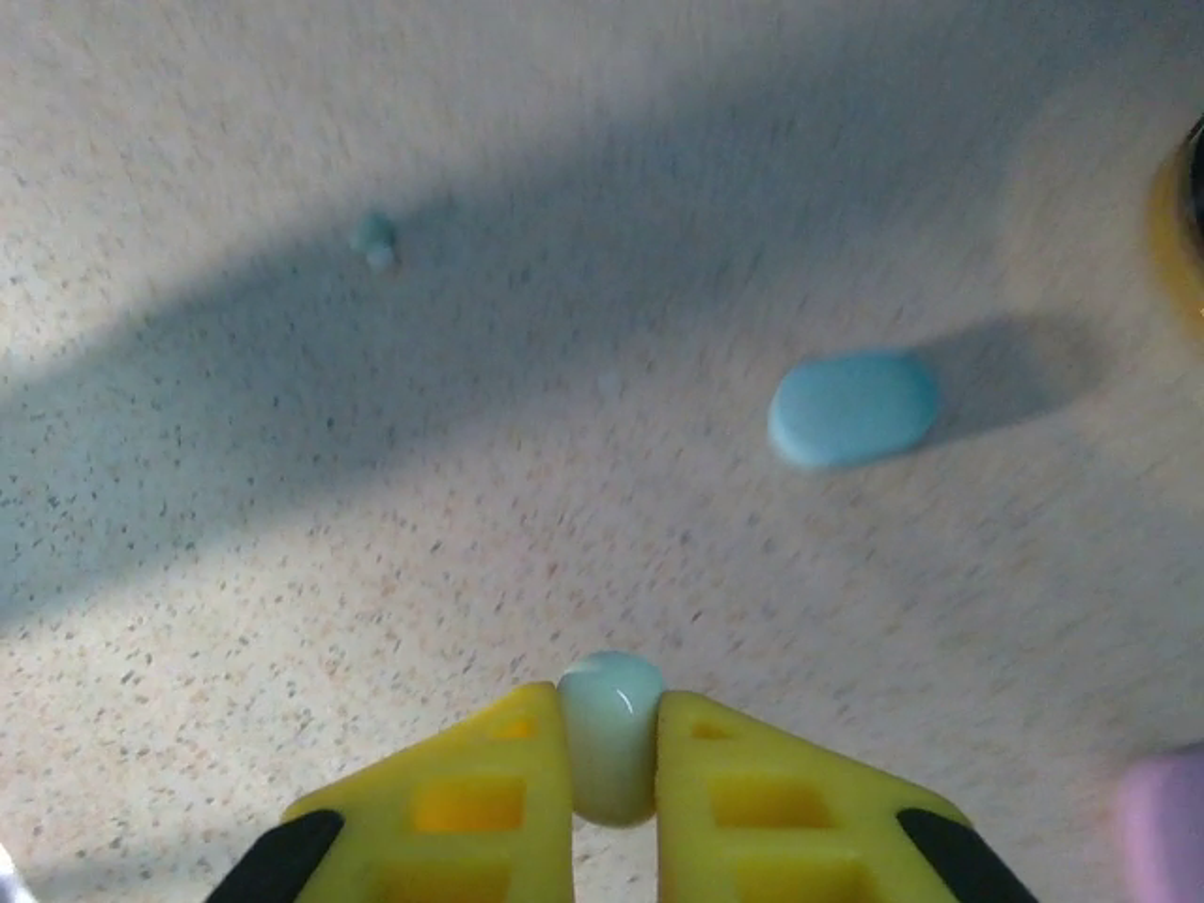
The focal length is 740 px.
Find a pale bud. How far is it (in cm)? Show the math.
Position in the image: (612, 712)
Endpoints: (595, 820), (614, 652)
Size in the image = √((614 - 595)² + (820 - 652)²) = 169 px
Real size ≈ 2.0 cm
Depth = focal length × real size / size in the image = 740 × 2.0 / 169 = 8.8 cm
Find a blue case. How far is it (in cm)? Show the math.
Position in the image: (851, 407)
Endpoints: (768, 424), (937, 395)
Size in the image = √((937 - 768)² + (424 - 395)²) = 171 px
Real size ≈ 6.1 cm
Depth = focal length × real size / size in the image = 740 × 6.1 / 171 = 26.4 cm
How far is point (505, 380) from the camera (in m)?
0.310
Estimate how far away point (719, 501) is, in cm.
28.5
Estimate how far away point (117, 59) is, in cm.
39.1
